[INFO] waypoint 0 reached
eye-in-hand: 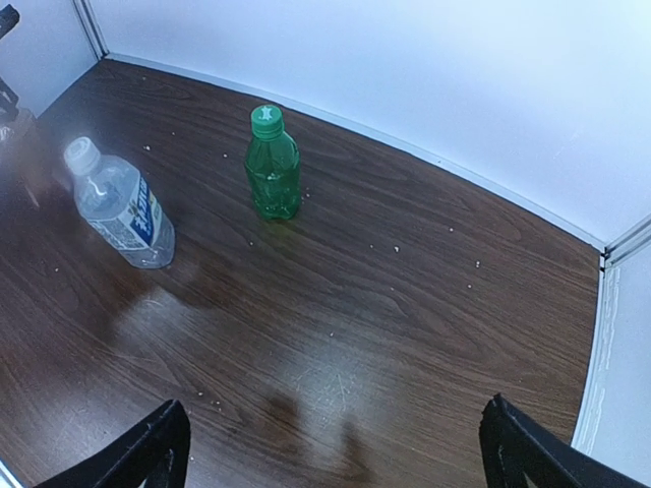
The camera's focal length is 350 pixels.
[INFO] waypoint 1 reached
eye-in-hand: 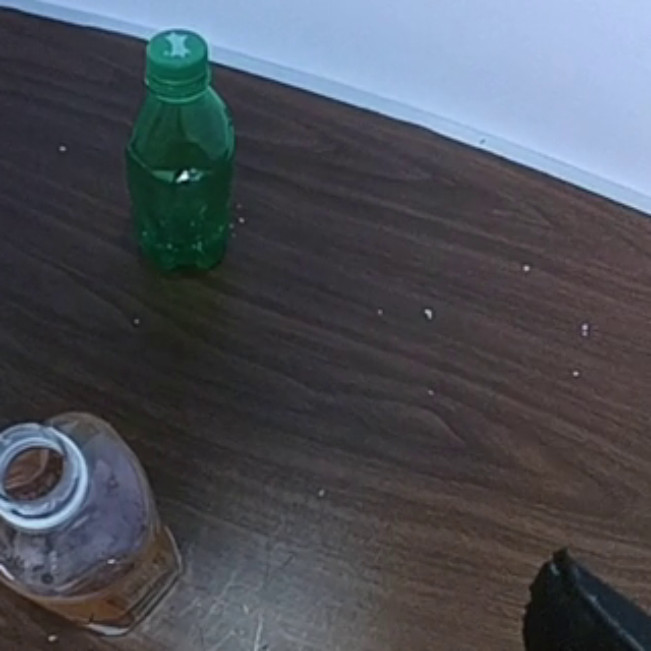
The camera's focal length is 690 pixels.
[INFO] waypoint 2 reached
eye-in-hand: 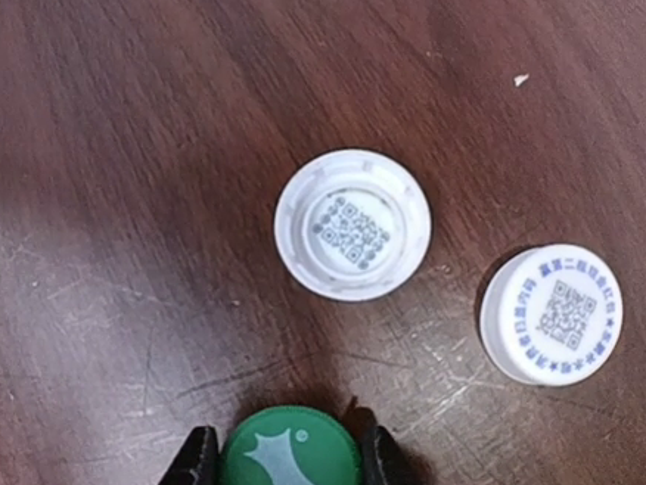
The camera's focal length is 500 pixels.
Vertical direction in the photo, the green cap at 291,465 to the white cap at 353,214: up.
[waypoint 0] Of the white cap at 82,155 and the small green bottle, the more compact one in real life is the white cap.
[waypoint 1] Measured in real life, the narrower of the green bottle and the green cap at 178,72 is the green cap.
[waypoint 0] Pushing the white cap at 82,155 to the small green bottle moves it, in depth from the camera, farther
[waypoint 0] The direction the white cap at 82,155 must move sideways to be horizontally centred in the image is right.
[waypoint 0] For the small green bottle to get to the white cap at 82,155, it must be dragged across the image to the left.
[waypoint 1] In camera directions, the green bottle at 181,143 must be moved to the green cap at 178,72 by 0.0 inches left, 1.2 inches up and 1.1 inches back.
